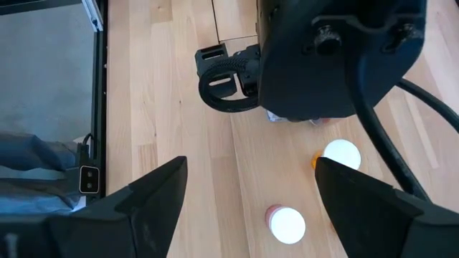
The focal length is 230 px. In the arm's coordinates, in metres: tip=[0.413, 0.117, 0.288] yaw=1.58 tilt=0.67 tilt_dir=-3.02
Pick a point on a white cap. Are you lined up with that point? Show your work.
White cap: pixel (341, 151)
Spot straight below the gripper: (250, 191)
Error right in the picture: about 0.115 m
Error up in the picture: about 0.046 m
Picture right, in the arm's axes = (cos(yaw), sin(yaw)) = (cos(1.58), sin(1.58)) = (-0.009, 1.000)
Picture up, in the arm's axes = (-sin(yaw), cos(yaw)) = (-1.000, -0.009)
Move = error right * picture right + error up * picture up = 0.115 * (-0.009, 1.000) + 0.046 * (-1.000, -0.009) = (-0.047, 0.115) m
New position = tip + move = (0.413, 0.117) + (-0.047, 0.115) = (0.366, 0.232) m
Length of the move = sqrt((-0.047)^2 + 0.115^2) = 0.124 m
Lined up (within 0.02 m)? 0.124 >= 0.02, so no
